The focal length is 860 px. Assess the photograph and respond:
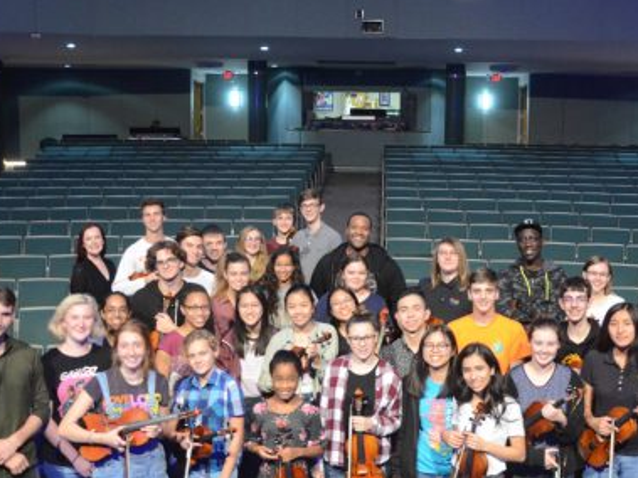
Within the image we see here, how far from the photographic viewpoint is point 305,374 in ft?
13.1

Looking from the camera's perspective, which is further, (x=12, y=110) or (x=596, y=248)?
(x=12, y=110)

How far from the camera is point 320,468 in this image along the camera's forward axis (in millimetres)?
3706

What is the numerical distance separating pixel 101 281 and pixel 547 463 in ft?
10.5

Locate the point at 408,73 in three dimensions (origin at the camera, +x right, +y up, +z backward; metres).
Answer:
(1.99, 3.68, -19.15)

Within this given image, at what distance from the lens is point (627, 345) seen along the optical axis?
3.67 m

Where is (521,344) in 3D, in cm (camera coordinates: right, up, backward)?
(99, -52, -417)

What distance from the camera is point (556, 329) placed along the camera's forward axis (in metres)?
3.82

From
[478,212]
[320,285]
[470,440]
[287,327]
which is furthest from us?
[478,212]

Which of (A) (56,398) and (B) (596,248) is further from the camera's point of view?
(B) (596,248)

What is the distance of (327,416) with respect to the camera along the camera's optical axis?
3.69 metres

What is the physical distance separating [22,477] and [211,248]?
7.39 feet

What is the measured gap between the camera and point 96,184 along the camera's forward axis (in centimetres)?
1167

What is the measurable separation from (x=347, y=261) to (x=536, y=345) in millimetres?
1471

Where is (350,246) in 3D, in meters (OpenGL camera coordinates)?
(0.20, -0.05, -5.48)

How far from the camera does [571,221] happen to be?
946cm

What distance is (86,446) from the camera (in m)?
3.47

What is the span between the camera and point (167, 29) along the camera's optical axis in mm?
13425

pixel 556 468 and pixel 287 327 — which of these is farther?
pixel 287 327

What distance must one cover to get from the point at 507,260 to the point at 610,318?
4.12m

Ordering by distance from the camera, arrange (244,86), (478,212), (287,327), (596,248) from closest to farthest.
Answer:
(287,327), (596,248), (478,212), (244,86)

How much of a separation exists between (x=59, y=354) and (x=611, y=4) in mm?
11242

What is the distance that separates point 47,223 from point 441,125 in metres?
11.7
